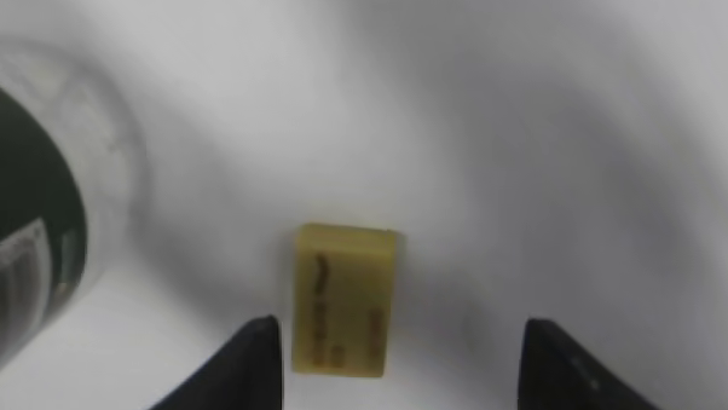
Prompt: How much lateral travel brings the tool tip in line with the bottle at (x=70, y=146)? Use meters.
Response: Maybe 0.059 meters to the left.

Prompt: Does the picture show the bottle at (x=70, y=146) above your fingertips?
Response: Yes.

